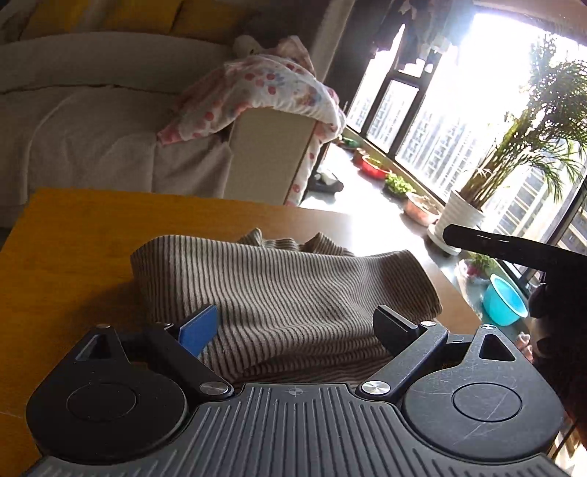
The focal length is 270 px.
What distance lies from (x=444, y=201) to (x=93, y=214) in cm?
257.0

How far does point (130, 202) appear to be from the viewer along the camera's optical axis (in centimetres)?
27.3

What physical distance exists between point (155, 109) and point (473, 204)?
1.925 metres

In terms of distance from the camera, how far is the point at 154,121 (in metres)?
0.687

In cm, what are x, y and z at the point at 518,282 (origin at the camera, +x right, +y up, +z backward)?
(161.9, -28.7, -146.8)

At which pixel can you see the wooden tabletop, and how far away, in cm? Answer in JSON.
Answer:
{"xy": [73, 238], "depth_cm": 20.1}

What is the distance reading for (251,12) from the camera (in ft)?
3.235

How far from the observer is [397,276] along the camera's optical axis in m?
0.264

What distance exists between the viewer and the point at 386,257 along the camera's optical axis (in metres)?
0.280

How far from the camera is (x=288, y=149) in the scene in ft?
2.545

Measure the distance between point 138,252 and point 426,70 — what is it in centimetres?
314.8

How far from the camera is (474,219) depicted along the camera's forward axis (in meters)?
1.594

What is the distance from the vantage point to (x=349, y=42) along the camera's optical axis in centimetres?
97.8

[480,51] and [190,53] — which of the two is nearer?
[190,53]

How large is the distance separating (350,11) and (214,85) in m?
0.670

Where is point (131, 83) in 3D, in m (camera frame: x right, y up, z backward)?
(-0.751, 0.735, -0.946)

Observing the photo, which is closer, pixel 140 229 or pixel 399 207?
pixel 140 229

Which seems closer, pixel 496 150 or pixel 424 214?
pixel 496 150
